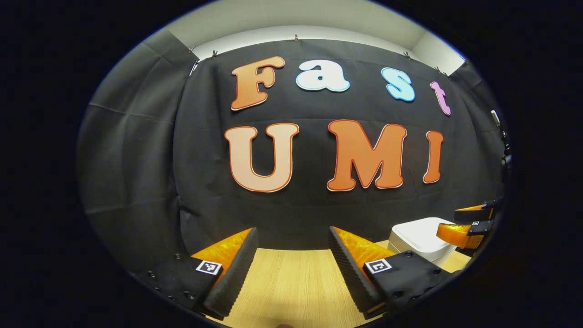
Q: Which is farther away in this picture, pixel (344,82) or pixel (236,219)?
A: pixel (236,219)
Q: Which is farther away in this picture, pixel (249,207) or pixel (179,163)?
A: pixel (249,207)
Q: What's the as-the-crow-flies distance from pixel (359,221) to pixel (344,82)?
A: 73.1 centimeters
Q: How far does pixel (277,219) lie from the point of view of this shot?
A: 60.3 centimeters
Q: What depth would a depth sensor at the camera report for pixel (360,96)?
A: 52.2 centimeters
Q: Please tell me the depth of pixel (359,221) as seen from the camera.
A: 57.8 centimeters
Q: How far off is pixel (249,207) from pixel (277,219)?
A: 14.0 centimeters
